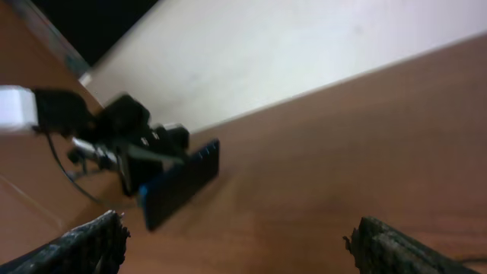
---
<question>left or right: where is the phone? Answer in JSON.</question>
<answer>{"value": "left"}</answer>
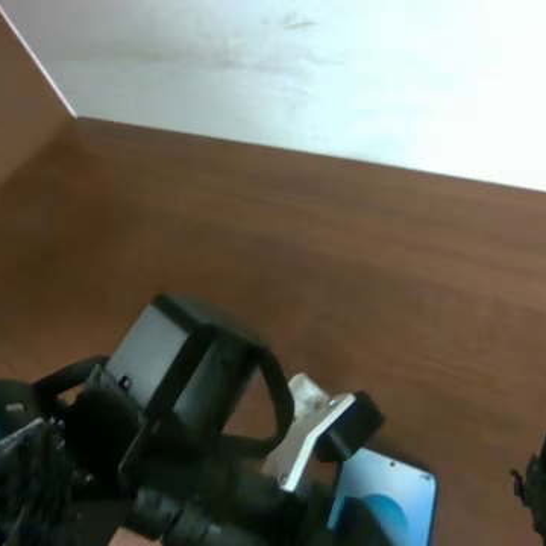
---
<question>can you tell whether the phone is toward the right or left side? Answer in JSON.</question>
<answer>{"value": "right"}</answer>
